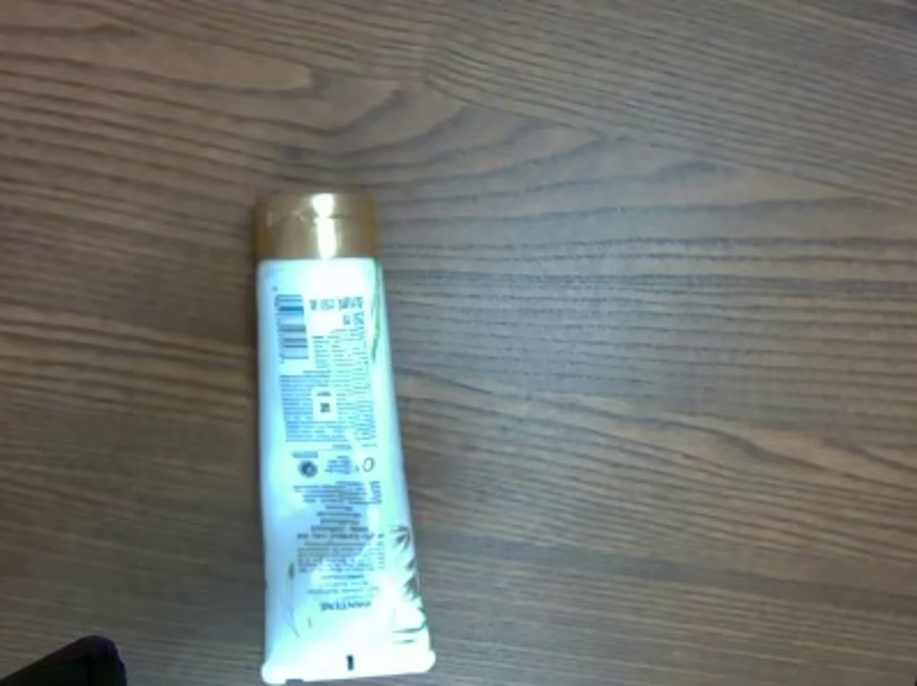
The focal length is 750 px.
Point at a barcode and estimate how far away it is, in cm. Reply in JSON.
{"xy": [289, 302], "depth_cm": 29.0}
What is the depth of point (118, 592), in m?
0.33
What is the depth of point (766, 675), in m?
0.38
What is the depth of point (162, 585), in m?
0.33
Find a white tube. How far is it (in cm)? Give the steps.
Pixel: (346, 613)
Endpoints: (339, 193), (349, 676)
Apparent span = sqrt((349 - 339)^2 + (676 - 193)^2) = 483 px
Actual span ≈ 21.0 cm
Distance = focal length * actual span / apparent span = 750 * 21.0 / 483 = 32.6 cm
